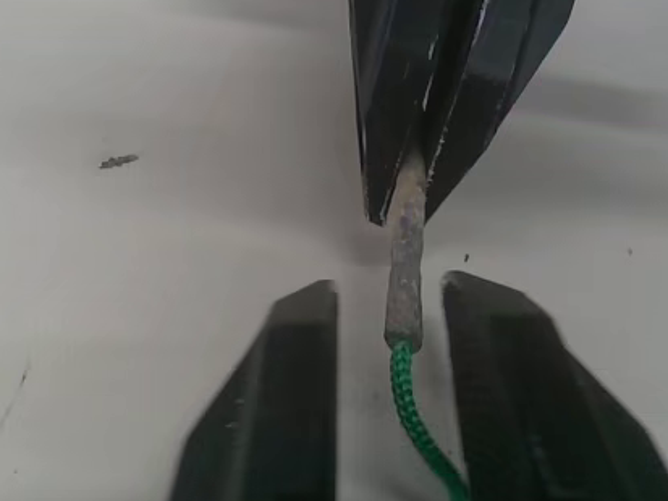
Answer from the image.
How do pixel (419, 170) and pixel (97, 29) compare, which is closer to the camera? pixel (419, 170)
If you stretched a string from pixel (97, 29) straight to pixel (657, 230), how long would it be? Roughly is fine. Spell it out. thirteen centimetres
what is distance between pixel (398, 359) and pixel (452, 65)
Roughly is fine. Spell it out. five centimetres
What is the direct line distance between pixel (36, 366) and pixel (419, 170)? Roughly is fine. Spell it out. seven centimetres
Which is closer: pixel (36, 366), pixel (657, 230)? pixel (36, 366)
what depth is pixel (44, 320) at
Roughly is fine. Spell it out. ten centimetres
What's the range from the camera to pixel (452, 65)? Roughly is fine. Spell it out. ten centimetres
